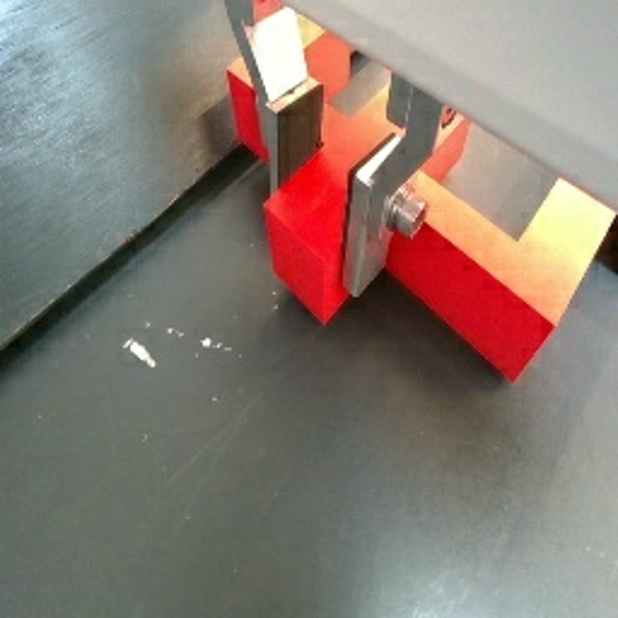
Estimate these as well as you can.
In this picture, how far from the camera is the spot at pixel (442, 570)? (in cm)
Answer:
11.3 cm
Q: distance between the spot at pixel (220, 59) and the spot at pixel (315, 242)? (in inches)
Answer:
4.6 in
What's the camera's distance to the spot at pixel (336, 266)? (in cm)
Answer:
14.0 cm
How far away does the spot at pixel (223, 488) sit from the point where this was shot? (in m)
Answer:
0.128 m
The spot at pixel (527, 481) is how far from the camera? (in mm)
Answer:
124 mm
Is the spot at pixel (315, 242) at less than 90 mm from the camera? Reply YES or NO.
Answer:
NO
